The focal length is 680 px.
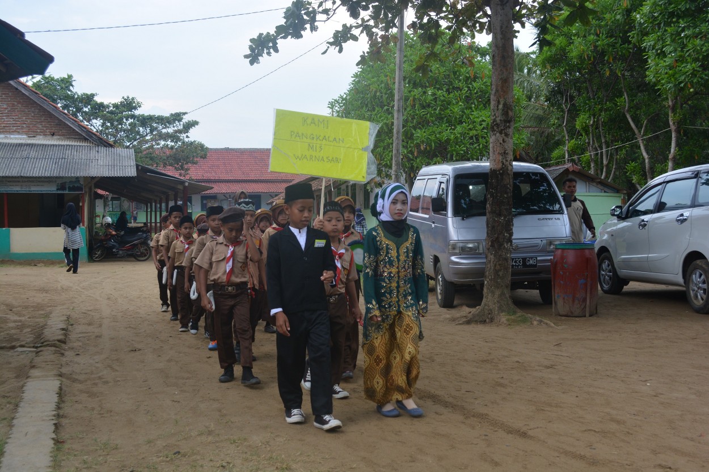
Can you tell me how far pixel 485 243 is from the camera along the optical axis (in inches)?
401

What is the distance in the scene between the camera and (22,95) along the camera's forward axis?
2364 cm

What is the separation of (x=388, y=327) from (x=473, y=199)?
617cm

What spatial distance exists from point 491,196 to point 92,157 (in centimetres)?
1689

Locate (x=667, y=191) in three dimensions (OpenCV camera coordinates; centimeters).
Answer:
(444, -63, 973)

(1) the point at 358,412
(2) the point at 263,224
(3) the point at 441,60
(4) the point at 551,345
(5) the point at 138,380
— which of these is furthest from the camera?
(3) the point at 441,60

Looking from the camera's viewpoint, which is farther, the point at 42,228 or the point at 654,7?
the point at 42,228

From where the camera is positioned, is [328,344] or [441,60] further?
[441,60]

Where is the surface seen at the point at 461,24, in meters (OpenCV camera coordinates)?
(1.68, -3.32, 10.73)

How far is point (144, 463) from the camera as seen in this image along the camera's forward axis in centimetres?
404

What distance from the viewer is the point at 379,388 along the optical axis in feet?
16.4

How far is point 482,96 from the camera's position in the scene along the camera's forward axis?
861 inches

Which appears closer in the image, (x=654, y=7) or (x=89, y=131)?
(x=654, y=7)

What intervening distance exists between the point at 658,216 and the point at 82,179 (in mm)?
18037

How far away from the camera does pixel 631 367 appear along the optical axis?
21.1 ft

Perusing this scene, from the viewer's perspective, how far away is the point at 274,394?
572 cm

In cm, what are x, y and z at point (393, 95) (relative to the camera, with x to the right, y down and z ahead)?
(130, -462, 2250)

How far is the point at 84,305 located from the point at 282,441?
8.59 m

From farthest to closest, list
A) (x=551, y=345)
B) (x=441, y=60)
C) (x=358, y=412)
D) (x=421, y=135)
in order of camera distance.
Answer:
(x=421, y=135) > (x=441, y=60) > (x=551, y=345) > (x=358, y=412)

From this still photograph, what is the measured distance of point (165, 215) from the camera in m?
12.3

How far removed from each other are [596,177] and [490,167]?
632 inches

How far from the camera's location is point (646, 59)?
20.2m

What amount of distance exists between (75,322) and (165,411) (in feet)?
17.5
